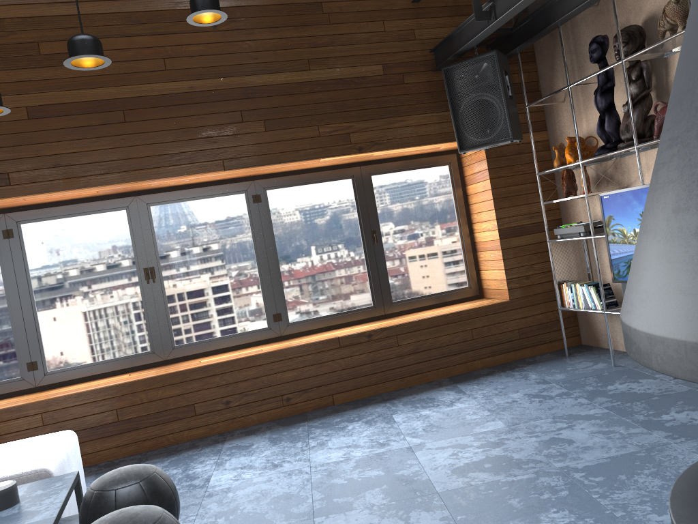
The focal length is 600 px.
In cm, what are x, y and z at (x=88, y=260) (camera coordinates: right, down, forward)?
(-206, 0, 477)

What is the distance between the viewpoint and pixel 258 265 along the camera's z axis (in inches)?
202

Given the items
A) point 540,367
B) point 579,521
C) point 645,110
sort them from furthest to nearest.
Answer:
point 540,367
point 645,110
point 579,521

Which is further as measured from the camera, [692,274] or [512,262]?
[512,262]

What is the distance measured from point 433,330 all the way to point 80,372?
2841 millimetres

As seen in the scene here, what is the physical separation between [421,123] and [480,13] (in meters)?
1.09

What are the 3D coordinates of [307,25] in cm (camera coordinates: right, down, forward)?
(-33, -188, 484)

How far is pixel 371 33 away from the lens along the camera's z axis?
4976mm

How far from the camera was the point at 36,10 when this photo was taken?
4.27 meters

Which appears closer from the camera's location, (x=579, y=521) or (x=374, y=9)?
(x=579, y=521)

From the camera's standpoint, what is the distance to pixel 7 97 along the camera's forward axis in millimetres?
4214

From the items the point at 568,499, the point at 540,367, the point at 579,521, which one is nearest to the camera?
the point at 579,521

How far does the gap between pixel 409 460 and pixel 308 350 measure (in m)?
1.59

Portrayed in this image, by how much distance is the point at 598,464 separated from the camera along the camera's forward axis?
114 inches

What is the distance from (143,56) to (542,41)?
334cm

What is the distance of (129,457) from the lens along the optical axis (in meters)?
4.35

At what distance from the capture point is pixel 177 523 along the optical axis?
2101mm

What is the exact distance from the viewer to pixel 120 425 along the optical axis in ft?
14.3

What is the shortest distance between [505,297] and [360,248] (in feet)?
4.44

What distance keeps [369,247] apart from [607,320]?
2.04 m

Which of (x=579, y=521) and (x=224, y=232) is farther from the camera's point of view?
(x=224, y=232)

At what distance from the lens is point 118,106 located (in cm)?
442

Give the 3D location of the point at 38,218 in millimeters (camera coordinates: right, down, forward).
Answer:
(-2396, -324, 4665)
